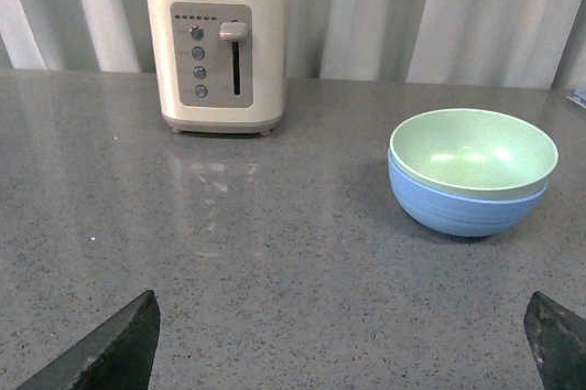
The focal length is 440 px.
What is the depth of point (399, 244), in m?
0.37
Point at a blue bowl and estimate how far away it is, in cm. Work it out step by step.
Position in the image: (445, 213)
Edges: (393, 187), (528, 214)
Size in the image = √((528 − 393)² + (214 − 187)²) = 138 px
Physical size ≈ 10.9 cm
Distance from the camera = focal length × physical size / size in the image = 440 × 10.9 / 138 = 34.8 cm
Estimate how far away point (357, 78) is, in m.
0.78
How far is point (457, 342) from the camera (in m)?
0.28
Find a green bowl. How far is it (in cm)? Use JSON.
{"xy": [475, 153], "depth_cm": 43.7}
